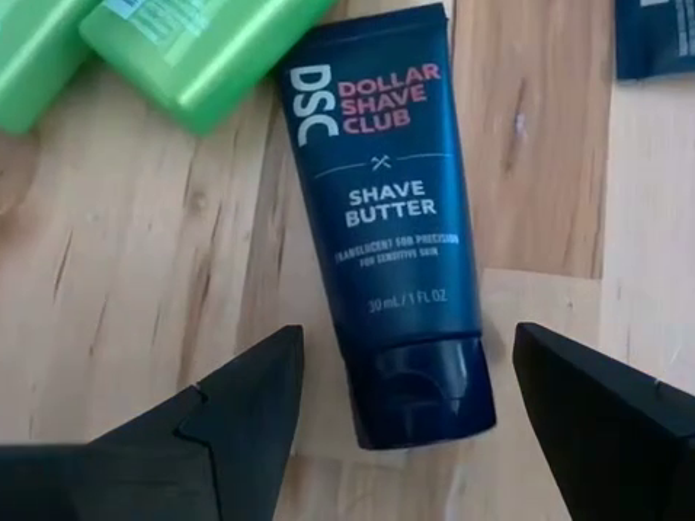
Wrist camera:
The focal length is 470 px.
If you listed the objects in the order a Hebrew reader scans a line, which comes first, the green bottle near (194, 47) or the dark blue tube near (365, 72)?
the dark blue tube
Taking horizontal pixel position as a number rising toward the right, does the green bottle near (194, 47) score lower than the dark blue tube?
yes
